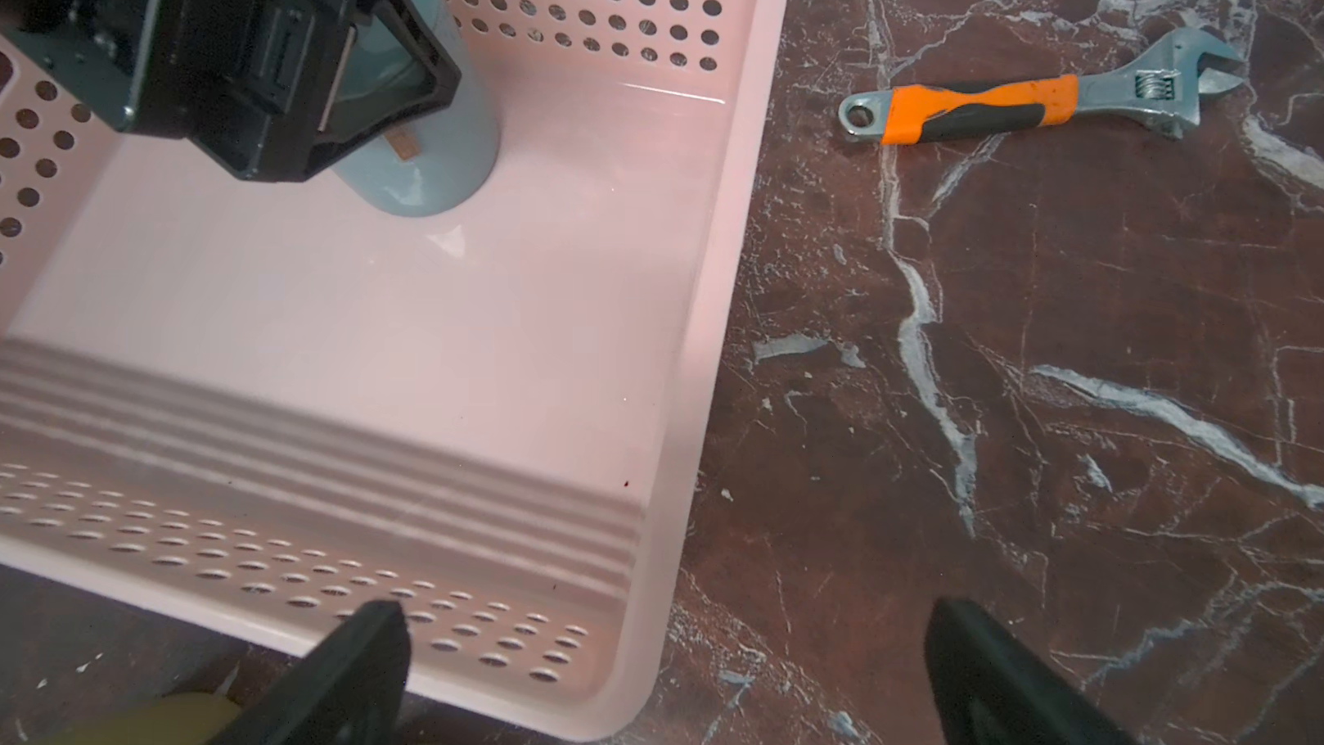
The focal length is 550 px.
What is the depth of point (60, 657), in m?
0.22
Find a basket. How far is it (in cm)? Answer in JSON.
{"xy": [260, 404], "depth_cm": 24.7}
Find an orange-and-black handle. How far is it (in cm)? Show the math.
Location: (915, 113)
Edge pixels: (840, 120), (1076, 101)
Size in the image = sqrt((1076 - 840)^2 + (120 - 101)^2) = 237 px
Physical size ≈ 11.4 cm
Distance from the camera = focal length * physical size / size in the image = 550 * 11.4 / 237 = 26.5 cm
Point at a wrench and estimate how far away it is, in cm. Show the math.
Location: (1160, 86)
Edge pixels: (885, 143), (1230, 73)
Size in the image = sqrt((1230 - 885)^2 + (143 - 73)^2) = 352 px
Physical size ≈ 17.8 cm
Distance from the camera = focal length * physical size / size in the image = 550 * 17.8 / 352 = 27.8 cm
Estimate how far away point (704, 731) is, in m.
0.21
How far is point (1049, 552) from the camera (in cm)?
22.2
